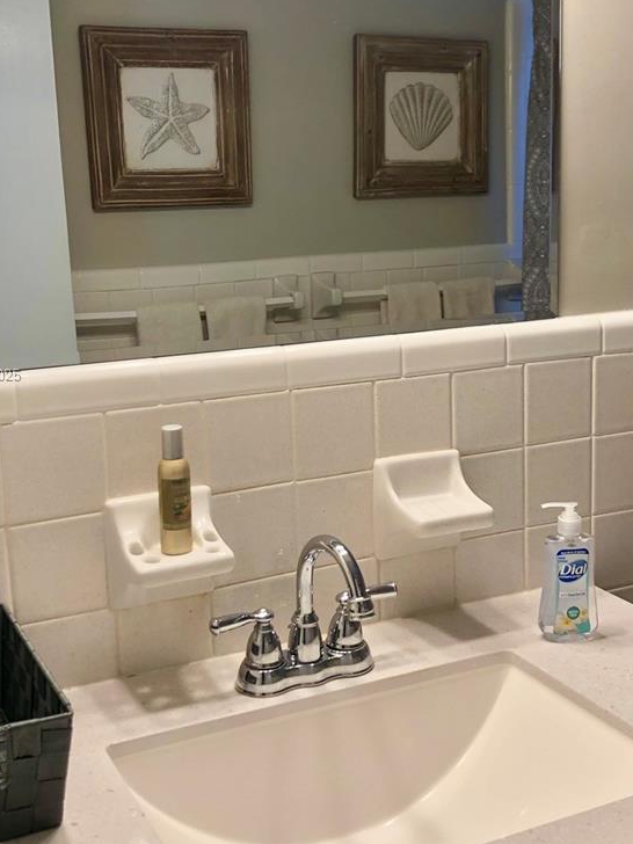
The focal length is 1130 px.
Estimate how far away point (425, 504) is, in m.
1.31
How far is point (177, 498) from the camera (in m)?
1.20
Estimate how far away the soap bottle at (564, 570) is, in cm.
133.6
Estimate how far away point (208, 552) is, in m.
1.17
